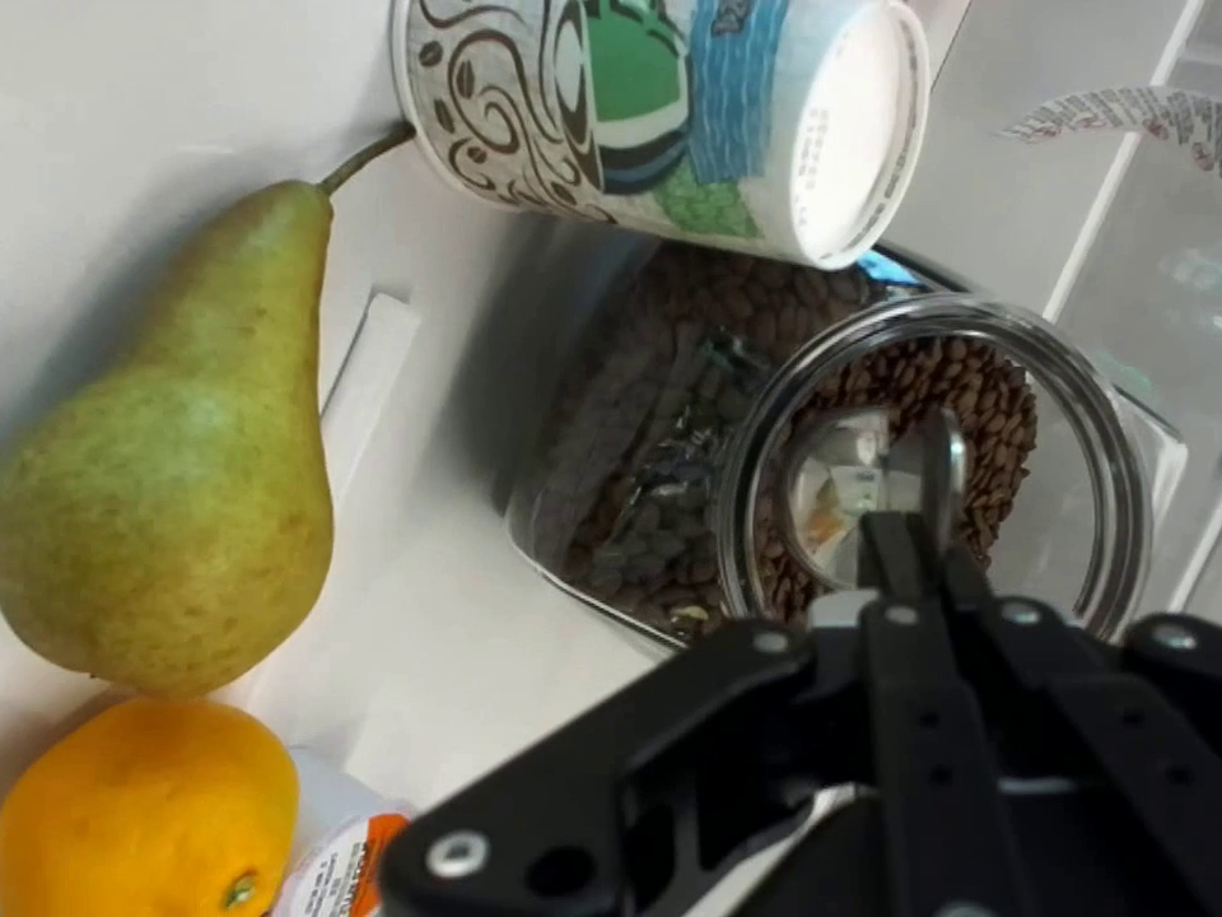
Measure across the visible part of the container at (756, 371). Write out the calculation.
True span ≈ 20.5 cm
Edge pixels: (540, 439), (1181, 463)
Span in the image = √((1181 − 540)² + (463 − 439)²) = 641 px
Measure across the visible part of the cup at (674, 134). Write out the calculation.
True span ≈ 13.0 cm
Edge pixels: (419, 134), (922, 134)
Span in the image = 922 − 419 = 503 px
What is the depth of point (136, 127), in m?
0.193
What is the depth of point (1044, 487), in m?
0.405
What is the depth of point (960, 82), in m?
0.472
